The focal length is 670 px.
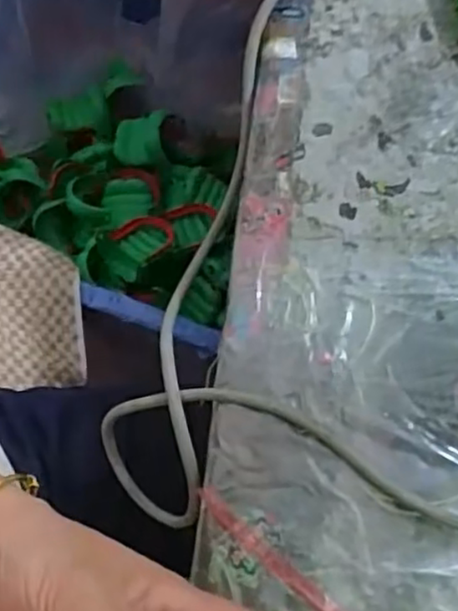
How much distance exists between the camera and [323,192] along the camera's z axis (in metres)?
0.402

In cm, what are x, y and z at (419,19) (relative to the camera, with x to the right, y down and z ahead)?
(11.3, -16.9, 43.8)

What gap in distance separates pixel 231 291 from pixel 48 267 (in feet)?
1.096

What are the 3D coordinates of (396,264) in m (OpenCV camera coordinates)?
(0.093, -0.020, 0.390)

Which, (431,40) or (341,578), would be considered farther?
(431,40)

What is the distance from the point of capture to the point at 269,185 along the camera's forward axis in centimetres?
40.4

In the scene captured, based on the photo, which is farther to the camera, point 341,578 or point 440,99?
point 440,99

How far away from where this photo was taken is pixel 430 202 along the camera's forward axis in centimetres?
40.2

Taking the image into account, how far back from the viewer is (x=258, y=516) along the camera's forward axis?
344 mm

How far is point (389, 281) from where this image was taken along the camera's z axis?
15.23 inches

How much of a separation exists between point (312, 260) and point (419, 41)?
0.154 m

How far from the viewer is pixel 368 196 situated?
15.87 inches

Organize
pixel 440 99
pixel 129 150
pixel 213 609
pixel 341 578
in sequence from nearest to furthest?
1. pixel 213 609
2. pixel 341 578
3. pixel 440 99
4. pixel 129 150

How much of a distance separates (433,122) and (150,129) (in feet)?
2.117

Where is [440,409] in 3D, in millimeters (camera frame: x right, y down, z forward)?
(111, 57, 360)

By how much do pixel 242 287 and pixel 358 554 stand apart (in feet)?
0.514

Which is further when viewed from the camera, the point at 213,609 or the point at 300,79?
the point at 300,79

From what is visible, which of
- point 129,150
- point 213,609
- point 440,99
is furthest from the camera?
point 129,150

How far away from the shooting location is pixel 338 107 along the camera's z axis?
419 millimetres

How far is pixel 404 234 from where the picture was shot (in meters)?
0.397

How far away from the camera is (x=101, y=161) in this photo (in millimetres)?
1022

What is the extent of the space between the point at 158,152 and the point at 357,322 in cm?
69.7

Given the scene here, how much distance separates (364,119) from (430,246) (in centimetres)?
8.7
